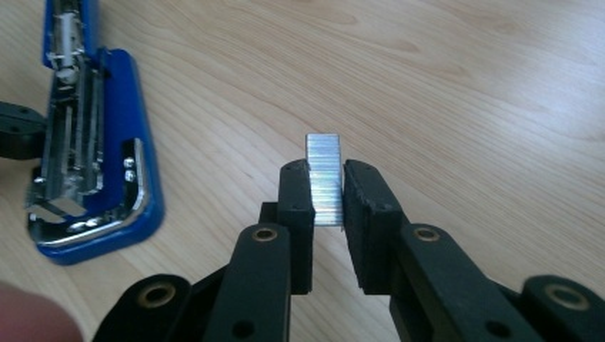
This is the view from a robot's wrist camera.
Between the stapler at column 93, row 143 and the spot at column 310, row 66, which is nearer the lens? The stapler at column 93, row 143
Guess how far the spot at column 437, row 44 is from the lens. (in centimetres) 20.6 centimetres
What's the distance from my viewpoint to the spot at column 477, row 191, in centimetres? 15.3 centimetres
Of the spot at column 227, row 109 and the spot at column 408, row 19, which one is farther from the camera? The spot at column 408, row 19
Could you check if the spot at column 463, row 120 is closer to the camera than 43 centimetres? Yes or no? Yes
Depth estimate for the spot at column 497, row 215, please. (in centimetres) 14.7 centimetres
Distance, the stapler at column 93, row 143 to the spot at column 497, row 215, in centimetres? 19.7 centimetres
